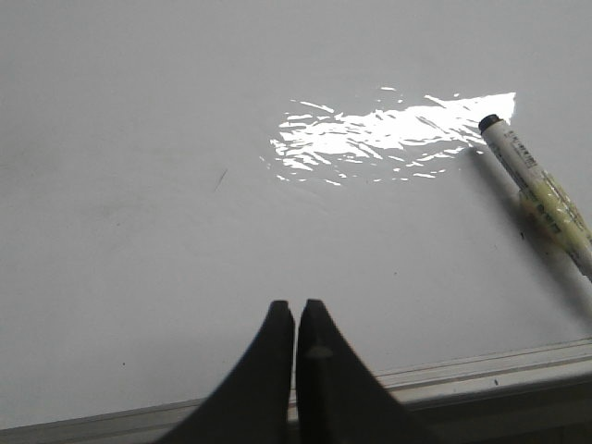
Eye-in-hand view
Question: For alignment with the marker, is a left correction of the hand required? Reply YES or NO.
Answer: NO

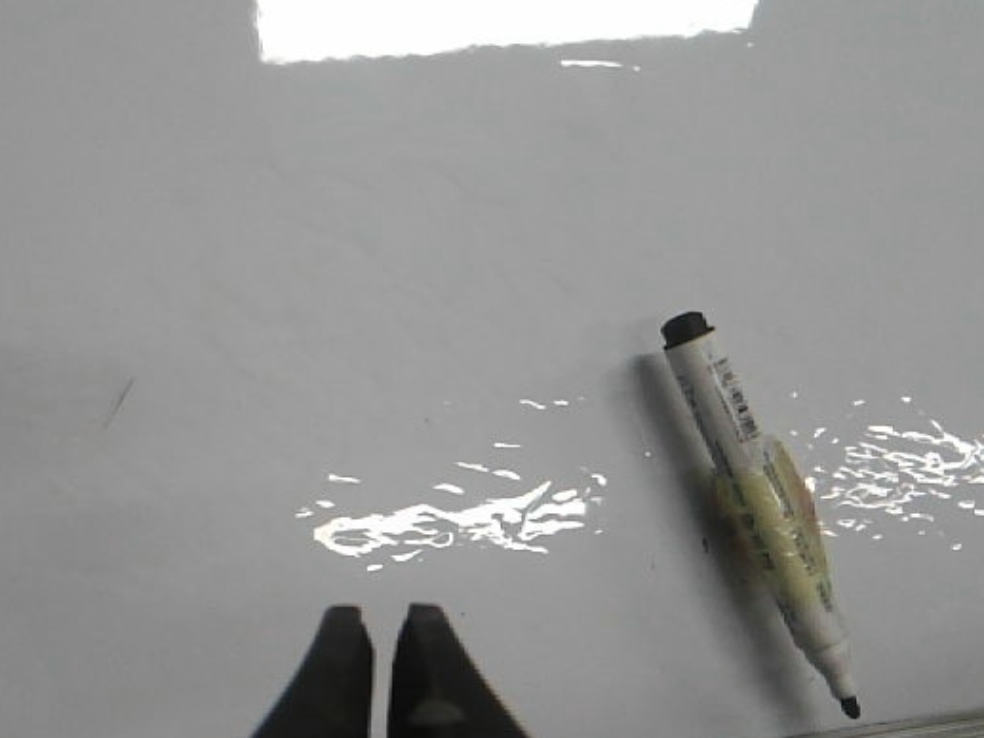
Question: For alignment with the marker, is a left correction of the hand required? Reply YES or NO.
Answer: NO

